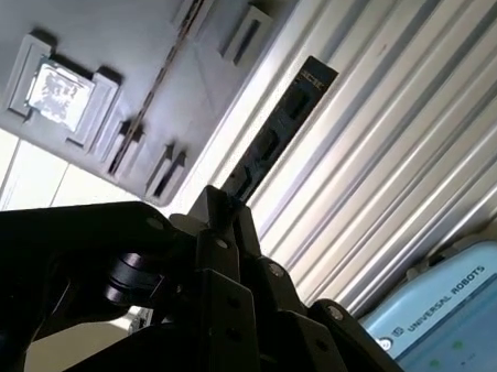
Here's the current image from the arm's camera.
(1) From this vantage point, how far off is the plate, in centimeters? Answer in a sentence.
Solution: The distance from the camera to the plate comes out to 27.5cm.
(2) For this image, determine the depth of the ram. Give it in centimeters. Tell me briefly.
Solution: Measured from the camera, the ram is 13.8cm away.
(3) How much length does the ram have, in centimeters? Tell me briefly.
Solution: The overall length of the ram works out to 5.1cm.
